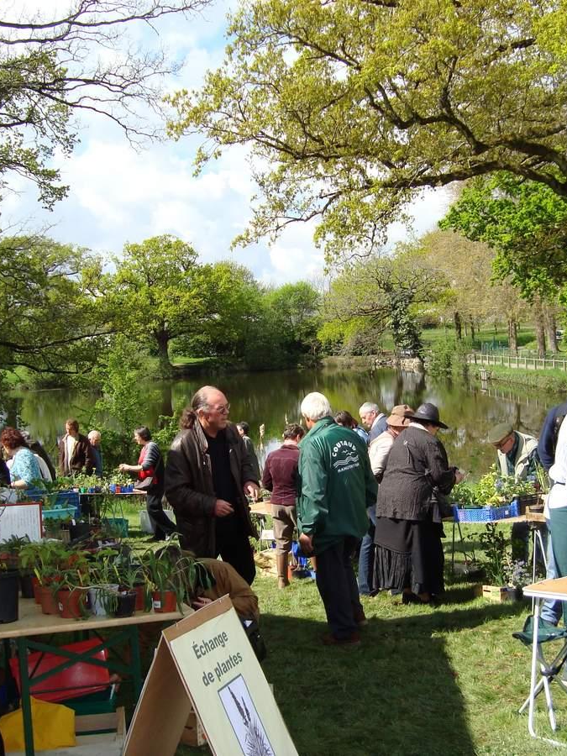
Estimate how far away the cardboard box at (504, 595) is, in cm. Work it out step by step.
Opposite edges: (480, 592), (521, 596)
Actual size ≈ 33.2 cm
Size in pixels = √((521 − 480)² + (596 − 592)²) = 41 px
Focal length ≈ 860 px
Distance from the camera = focal length × actual size ÷ size in pixels = 860 × 33.2 ÷ 41 = 696.4 cm
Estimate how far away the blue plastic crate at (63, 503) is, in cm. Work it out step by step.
Opposite edges: (49, 506), (80, 505)
Actual size ≈ 28.2 cm
Size in pixels = √((80 − 49)² + (506 − 505)²) = 31 px
Distance from the camera = focal length × actual size ÷ size in pixels = 860 × 28.2 ÷ 31 = 782.3 cm
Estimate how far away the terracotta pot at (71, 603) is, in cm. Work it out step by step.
Opposite edges: (75, 588), (75, 619)
Actual size ≈ 14.2 cm
Size in pixels = 619 − 588 = 31 px
Distance from the camera = focal length × actual size ÷ size in pixels = 860 × 14.2 ÷ 31 = 393.9 cm
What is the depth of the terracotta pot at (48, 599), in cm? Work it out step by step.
Opposite edges: (35, 583), (59, 614)
Actual size ≈ 18.2 cm
Size in pixels = √((59 − 35)² + (614 − 583)²) = 39 px
Distance from the camera = focal length × actual size ÷ size in pixels = 860 × 18.2 ÷ 39 = 401.3 cm
